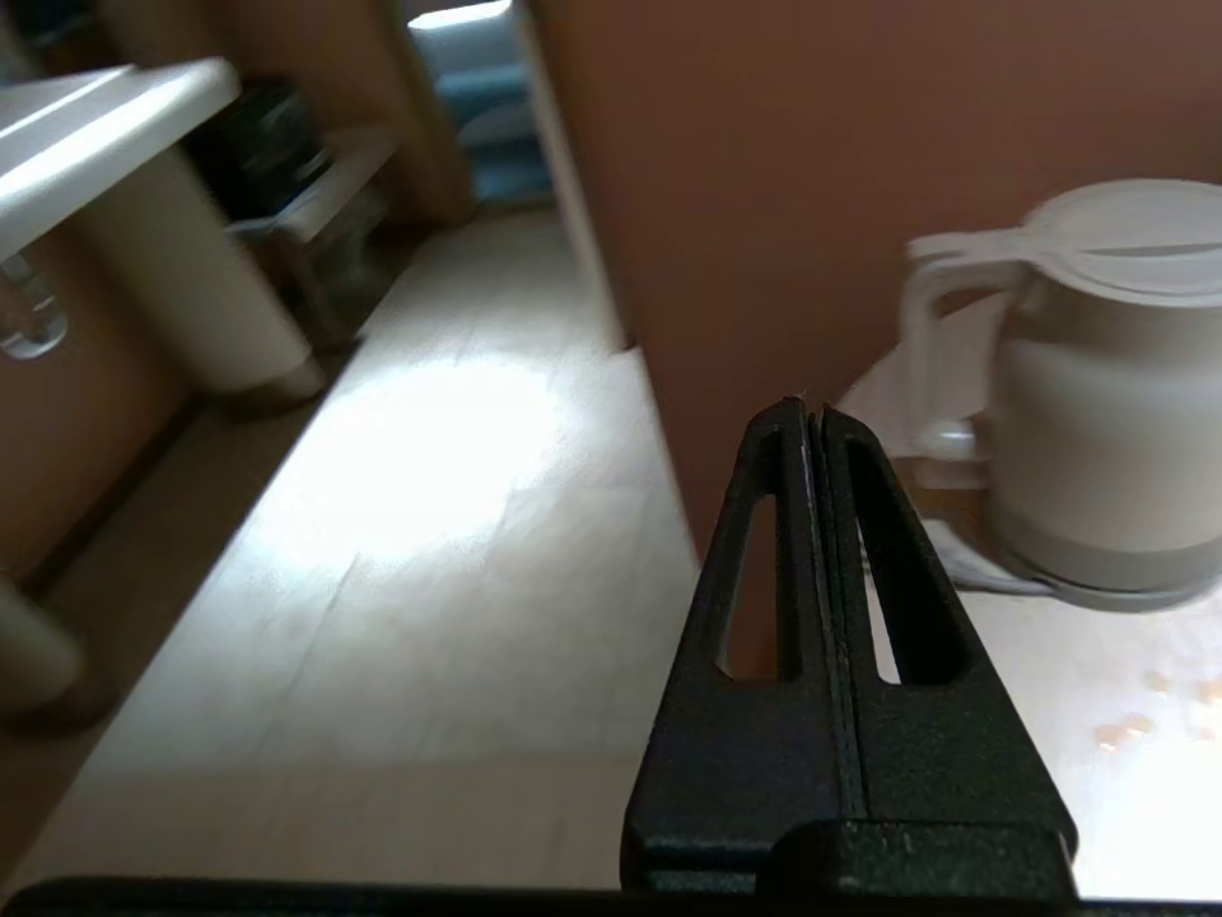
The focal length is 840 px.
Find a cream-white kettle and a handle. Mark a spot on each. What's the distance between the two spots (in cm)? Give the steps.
Cream-white kettle: pixel (1155, 271), depth: about 37.3 cm
Handle: pixel (962, 259), depth: about 41.0 cm
Gap across the image: about 7.8 cm
Depth gap = 41.0 - 37.3 = 3.7 cm
Distance = sqrt(gap across the image^2 + depth gap^2) = sqrt(7.8^2 + 3.7^2) = 8.6 cm
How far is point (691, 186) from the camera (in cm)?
71.9
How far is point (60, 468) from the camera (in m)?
1.93
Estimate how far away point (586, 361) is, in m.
2.16
